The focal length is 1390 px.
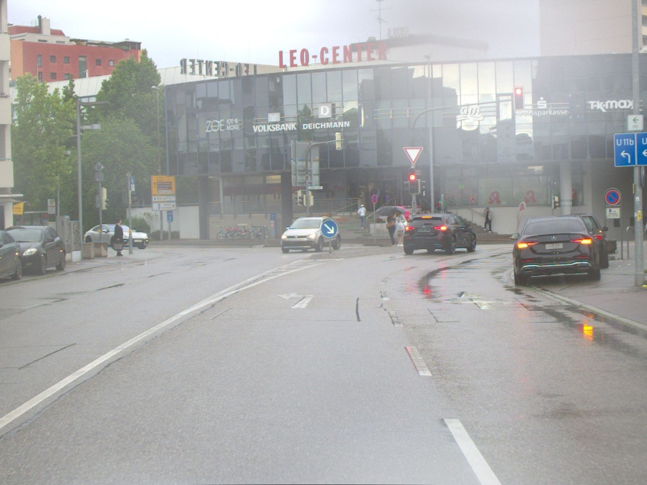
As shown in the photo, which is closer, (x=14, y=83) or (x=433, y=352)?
(x=433, y=352)

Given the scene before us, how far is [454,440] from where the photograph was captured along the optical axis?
9.45m

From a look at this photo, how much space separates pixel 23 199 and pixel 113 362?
154 ft

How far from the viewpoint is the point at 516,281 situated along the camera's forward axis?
27054 mm

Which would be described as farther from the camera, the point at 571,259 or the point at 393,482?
the point at 571,259

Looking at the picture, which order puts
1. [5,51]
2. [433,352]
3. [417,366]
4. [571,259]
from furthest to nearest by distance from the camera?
[5,51] → [571,259] → [433,352] → [417,366]

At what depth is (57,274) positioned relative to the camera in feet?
134

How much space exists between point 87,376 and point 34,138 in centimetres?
5892

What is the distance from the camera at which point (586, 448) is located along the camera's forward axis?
931 centimetres

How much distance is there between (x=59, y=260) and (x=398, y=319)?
2392cm

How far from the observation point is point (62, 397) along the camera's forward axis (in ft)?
37.8

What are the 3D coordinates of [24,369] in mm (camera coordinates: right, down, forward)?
(-2986, 1261, 13831)

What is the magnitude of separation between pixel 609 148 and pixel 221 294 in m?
8.03

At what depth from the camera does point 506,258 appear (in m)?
27.1

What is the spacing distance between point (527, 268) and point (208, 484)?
71.5 ft

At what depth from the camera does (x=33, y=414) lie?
10.5 metres

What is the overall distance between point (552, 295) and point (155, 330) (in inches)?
423

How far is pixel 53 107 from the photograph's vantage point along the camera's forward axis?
71983 mm

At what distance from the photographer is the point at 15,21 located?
60.8m

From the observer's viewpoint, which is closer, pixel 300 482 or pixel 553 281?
pixel 300 482

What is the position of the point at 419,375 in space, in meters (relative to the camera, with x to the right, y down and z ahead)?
(0.92, 1.26, 13.29)

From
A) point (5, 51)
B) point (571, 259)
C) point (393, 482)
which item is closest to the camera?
point (393, 482)

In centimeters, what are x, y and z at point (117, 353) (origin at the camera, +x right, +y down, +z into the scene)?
(-226, 121, 1516)
